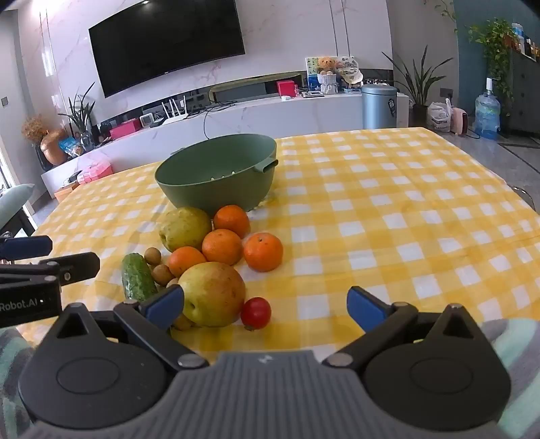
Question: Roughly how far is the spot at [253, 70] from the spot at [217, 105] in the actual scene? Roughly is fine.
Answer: About 40 centimetres, straight-line.

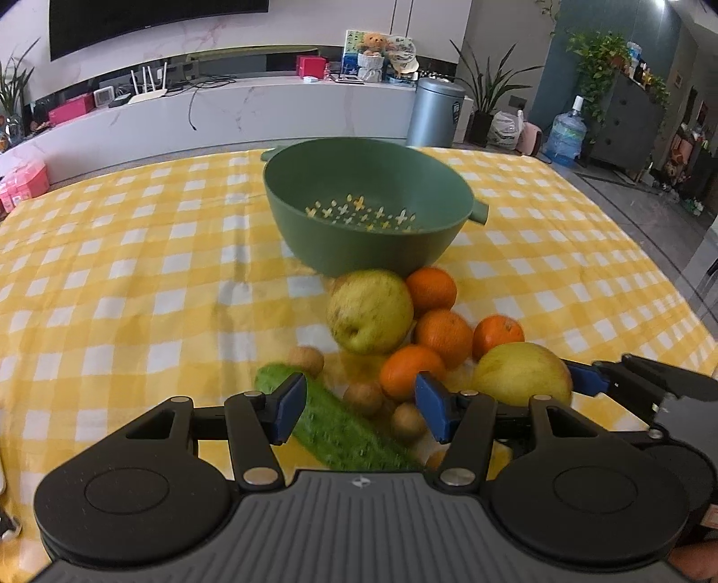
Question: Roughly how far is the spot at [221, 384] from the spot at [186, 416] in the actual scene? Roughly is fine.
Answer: About 15 centimetres, straight-line.

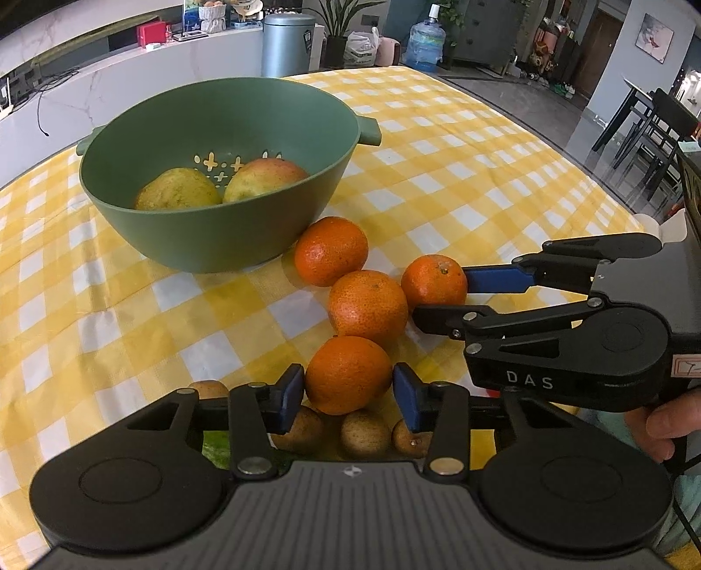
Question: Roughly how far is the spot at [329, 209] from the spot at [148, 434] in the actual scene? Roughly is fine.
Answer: About 23 centimetres, straight-line.

